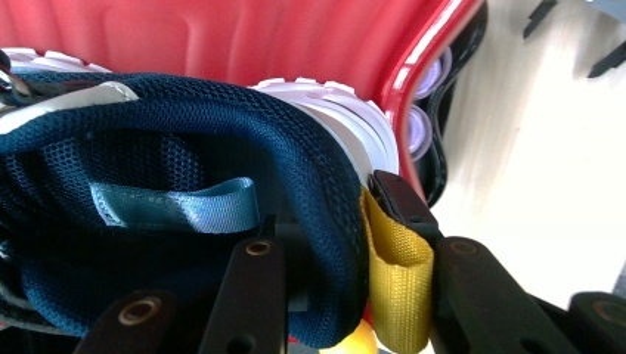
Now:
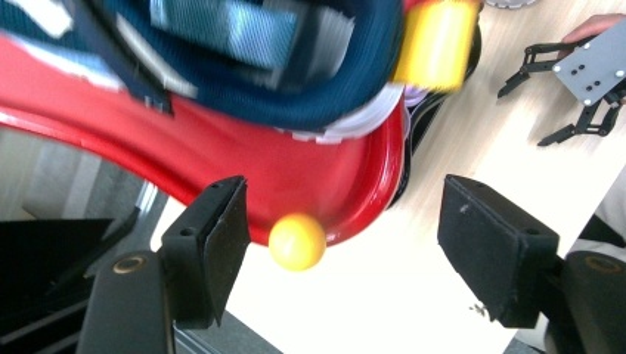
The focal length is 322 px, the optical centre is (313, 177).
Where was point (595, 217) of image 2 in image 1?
out of view
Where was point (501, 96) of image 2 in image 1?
[527, 36]
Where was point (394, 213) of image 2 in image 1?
[443, 194]
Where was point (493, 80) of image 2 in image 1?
[513, 19]
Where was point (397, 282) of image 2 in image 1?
hidden
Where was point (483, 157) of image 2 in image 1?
[524, 110]
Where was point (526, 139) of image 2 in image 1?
[571, 73]
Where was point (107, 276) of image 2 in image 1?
on the gripper
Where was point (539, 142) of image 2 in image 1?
[590, 72]
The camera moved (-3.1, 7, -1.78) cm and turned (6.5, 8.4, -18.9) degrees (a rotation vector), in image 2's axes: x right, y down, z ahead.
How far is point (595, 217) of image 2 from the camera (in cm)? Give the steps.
Same point in image 1: out of view, so can't triangulate
Estimated depth: about 56.8 cm
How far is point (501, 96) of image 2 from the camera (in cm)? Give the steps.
Same point in image 1: (527, 36)
Lens distortion: small
Without the rotation = (527, 36) rotated by (-6.5, -8.4, 18.9) degrees = (484, 147)
Disparity in y = 147 - 96 = 51 px
Pixels from centre = 147 - 177 = -30 px
Depth = (focal length * move down - pixels from centre * move ahead) / disparity = (322 * 7 - (-30) * (-1.78)) / 51 = (2254 - 53.4) / 51 = 2200.6 / 51 = 43.1 cm
